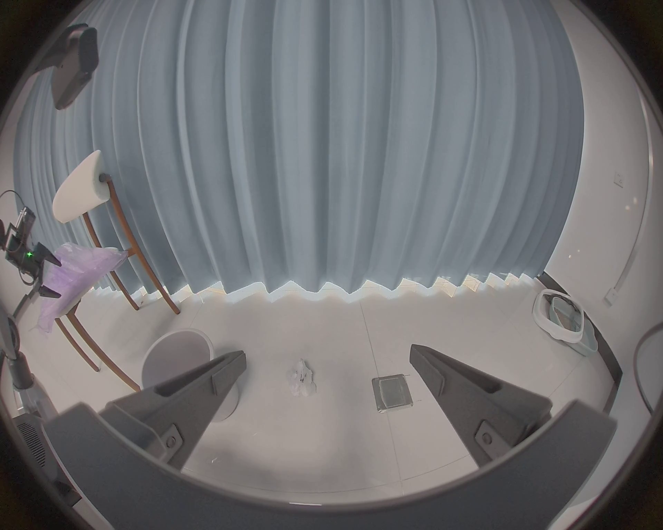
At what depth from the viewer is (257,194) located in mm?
584

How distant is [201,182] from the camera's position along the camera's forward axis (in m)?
0.529

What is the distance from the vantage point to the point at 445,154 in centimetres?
52.5

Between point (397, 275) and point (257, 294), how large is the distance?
701 mm

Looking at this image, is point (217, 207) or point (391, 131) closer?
point (391, 131)

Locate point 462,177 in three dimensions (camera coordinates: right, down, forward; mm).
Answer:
(522, -349, 563)

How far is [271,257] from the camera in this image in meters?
0.755

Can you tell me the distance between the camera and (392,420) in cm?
41.5

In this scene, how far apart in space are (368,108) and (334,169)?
0.767 ft

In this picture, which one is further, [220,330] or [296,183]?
[220,330]

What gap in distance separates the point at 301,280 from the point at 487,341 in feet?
3.006

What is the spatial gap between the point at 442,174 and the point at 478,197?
0.211 metres

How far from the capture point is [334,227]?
72.2cm

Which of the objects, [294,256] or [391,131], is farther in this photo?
[294,256]

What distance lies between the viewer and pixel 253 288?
907mm

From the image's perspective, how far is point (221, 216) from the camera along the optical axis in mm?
640

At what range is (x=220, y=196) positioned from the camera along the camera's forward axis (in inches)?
23.60

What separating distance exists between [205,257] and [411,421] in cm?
107.3

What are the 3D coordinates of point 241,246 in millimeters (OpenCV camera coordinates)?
(-406, -87, 761)

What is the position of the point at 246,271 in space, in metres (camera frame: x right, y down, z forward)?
(-0.416, 0.029, 0.832)

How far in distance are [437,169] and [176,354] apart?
108.1 centimetres
